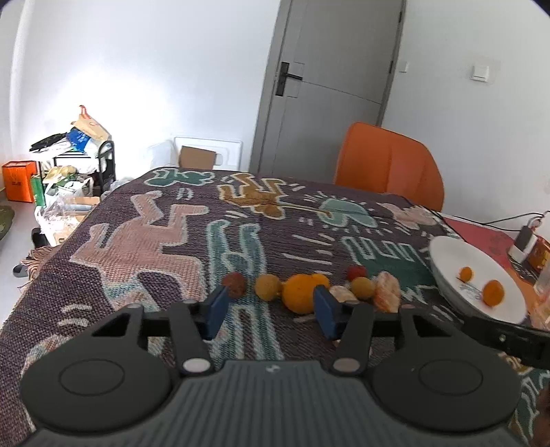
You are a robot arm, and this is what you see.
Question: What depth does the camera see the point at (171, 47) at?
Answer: ~1.24 meters

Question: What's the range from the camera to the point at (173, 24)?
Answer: ~1.15 meters

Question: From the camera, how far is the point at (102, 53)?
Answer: ~1.15 meters

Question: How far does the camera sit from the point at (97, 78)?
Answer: ~1.23 meters

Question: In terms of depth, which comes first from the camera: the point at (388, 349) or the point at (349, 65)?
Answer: the point at (388, 349)

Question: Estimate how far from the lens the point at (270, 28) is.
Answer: ~1.25 meters

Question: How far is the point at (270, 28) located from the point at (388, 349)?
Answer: ~1.75 meters

